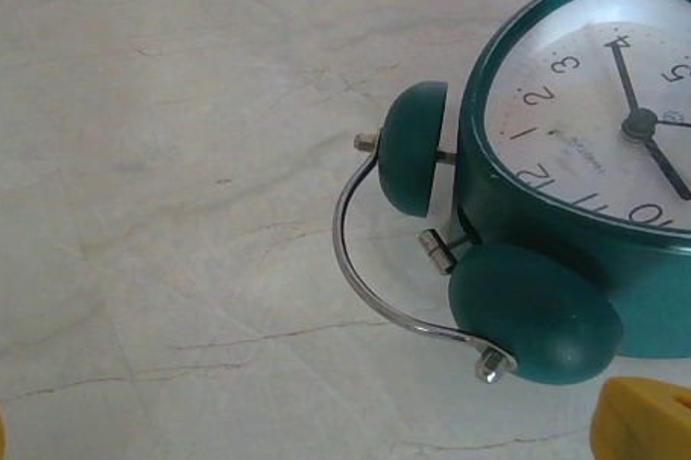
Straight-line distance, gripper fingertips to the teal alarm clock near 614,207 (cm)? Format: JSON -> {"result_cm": 8}
